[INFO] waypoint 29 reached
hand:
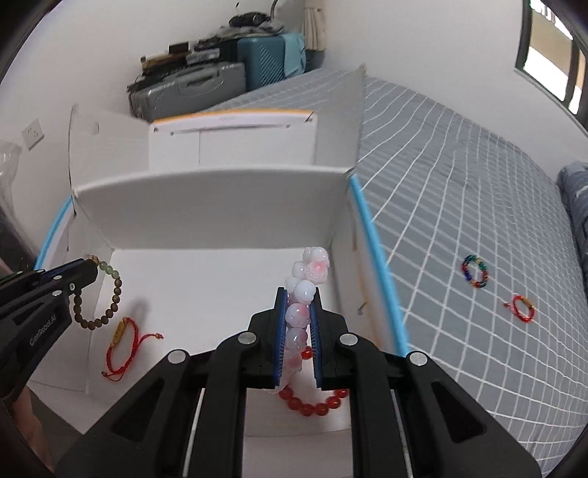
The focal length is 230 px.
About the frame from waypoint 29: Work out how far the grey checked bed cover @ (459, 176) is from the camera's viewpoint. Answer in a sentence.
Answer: From where the picture was taken, the grey checked bed cover @ (459, 176) is about 485 millimeters away.
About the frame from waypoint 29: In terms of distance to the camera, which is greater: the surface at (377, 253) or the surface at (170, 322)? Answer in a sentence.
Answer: Of the two, the surface at (377, 253) and the surface at (170, 322), the farther is the surface at (170, 322).
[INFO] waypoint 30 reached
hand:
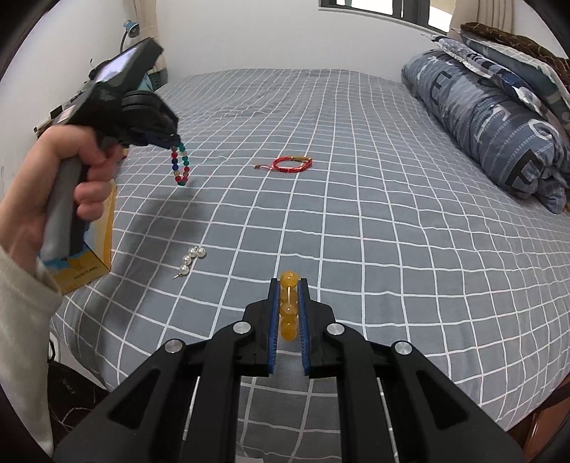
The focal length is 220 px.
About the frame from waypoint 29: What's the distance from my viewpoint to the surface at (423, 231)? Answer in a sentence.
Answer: The range from the camera to the surface at (423, 231) is 334 millimeters.
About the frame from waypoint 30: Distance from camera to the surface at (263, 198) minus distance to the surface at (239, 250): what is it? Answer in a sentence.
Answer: Along the optical axis, the surface at (263, 198) is offset behind the surface at (239, 250) by 60 millimeters.
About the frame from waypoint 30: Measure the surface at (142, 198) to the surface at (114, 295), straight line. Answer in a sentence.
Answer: The distance from the surface at (142, 198) to the surface at (114, 295) is 189 millimeters.
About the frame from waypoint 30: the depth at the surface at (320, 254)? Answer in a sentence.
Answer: Seen from the camera, the surface at (320, 254) lies at a depth of 251 millimeters.
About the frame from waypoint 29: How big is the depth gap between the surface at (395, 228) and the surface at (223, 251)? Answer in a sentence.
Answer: The depth of the surface at (395, 228) exceeds that of the surface at (223, 251) by 53 millimeters.
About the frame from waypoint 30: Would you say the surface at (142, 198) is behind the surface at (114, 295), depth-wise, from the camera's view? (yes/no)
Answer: Yes
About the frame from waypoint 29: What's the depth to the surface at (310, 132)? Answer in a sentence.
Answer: In camera coordinates, the surface at (310, 132) has a depth of 394 millimeters.
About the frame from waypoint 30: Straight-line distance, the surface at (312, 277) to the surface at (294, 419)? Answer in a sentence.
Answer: The distance separating the surface at (312, 277) and the surface at (294, 419) is roughly 147 millimeters.
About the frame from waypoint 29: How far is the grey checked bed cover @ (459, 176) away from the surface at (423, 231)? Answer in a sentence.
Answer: In the real scene, the grey checked bed cover @ (459, 176) and the surface at (423, 231) are separated by 313 millimeters, point to point.
